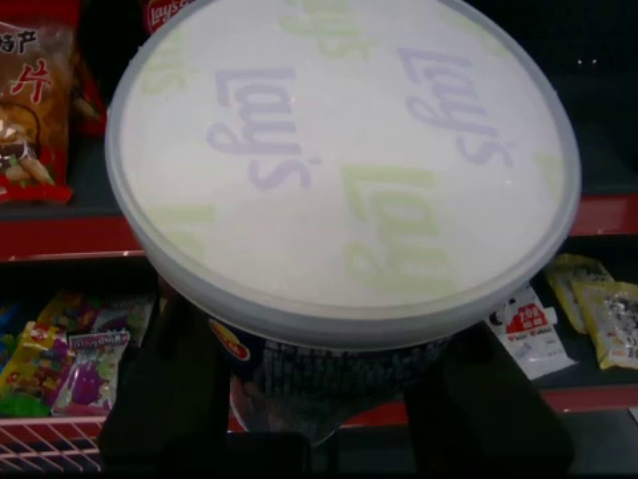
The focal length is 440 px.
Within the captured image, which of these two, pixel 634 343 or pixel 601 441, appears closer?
pixel 634 343

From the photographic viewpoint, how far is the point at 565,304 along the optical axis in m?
0.865

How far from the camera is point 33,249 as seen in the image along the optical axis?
0.385 meters

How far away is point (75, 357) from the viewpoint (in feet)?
2.265

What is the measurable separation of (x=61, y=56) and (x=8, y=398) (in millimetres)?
538

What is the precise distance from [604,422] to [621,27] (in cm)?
92.2

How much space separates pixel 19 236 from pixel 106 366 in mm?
372

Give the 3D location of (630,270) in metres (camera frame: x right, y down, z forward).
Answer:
(0.625, 0.064, 0.936)

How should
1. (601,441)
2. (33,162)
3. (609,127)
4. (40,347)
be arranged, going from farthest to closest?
1. (601,441)
2. (40,347)
3. (609,127)
4. (33,162)

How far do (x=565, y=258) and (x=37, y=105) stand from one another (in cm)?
94.2

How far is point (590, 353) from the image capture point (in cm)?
80.5

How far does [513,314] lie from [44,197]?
748 millimetres

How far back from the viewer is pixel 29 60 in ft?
1.400

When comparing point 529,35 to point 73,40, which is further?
point 529,35

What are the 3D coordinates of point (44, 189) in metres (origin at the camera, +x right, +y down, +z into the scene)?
(-0.266, -0.049, 0.398)

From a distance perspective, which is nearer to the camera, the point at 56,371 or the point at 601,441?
the point at 56,371

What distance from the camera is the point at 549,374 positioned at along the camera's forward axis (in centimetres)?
76.7

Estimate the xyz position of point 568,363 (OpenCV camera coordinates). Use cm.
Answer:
(42.2, 21.2, 77.8)

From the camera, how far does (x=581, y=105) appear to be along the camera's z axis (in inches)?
23.54

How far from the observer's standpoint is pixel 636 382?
0.776m

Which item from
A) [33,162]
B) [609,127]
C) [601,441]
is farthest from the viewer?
[601,441]

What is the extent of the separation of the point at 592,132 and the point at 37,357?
0.873 meters

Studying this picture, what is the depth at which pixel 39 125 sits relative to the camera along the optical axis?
406mm
